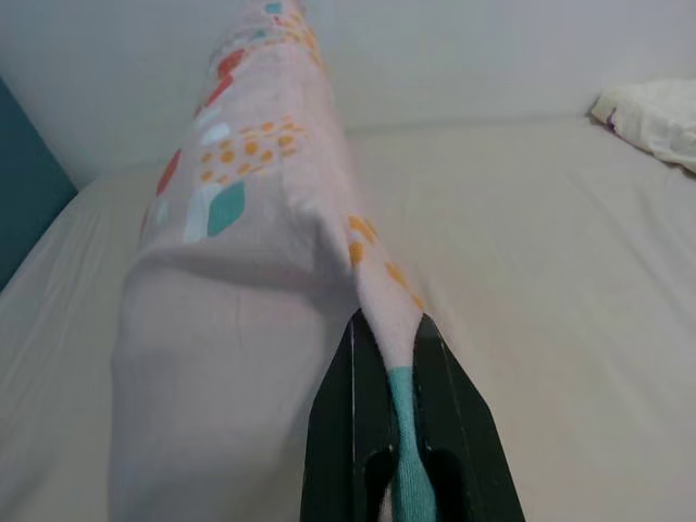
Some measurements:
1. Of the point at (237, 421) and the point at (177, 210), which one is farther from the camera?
The point at (177, 210)
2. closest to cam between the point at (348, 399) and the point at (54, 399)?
The point at (348, 399)
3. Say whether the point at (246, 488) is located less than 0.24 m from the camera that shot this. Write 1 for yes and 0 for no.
1
